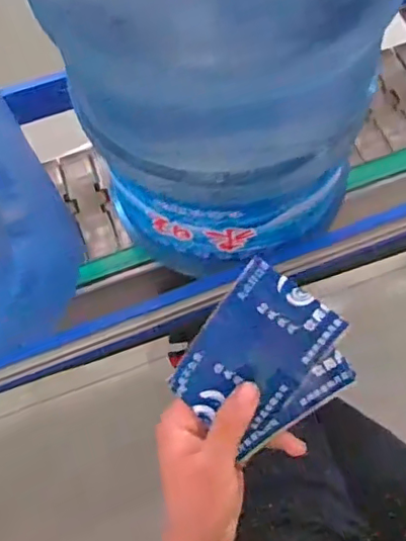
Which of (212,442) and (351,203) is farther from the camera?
(351,203)

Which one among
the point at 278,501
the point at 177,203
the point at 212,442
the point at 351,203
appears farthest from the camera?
the point at 351,203

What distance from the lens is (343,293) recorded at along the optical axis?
1556mm

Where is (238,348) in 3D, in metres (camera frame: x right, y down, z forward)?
(0.024, 0.052, 0.383)

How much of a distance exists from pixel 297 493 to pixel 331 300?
100.0 centimetres

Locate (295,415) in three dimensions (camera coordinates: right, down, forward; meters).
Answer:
(0.063, 0.099, 0.393)

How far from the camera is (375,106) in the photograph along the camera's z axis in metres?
0.74

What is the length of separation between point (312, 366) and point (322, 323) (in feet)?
0.11

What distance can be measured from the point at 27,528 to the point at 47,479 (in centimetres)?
12.0

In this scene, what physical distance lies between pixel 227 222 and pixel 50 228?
175 millimetres

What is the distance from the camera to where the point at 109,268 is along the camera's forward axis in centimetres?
68.8

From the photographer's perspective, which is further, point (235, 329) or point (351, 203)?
point (351, 203)

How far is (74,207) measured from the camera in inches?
27.23

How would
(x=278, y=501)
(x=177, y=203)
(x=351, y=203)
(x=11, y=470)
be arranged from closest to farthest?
(x=177, y=203) < (x=278, y=501) < (x=351, y=203) < (x=11, y=470)

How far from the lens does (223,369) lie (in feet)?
1.26

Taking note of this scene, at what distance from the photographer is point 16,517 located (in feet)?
4.86

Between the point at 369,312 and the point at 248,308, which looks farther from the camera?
the point at 369,312

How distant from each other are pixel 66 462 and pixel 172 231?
119.9cm

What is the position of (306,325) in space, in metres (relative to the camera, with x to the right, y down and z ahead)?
(0.067, 0.036, 0.374)

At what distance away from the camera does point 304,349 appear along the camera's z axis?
381 mm

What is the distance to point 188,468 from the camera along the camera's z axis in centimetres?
36.6

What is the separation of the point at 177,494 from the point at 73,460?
1.30 m

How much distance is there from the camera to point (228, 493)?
361mm
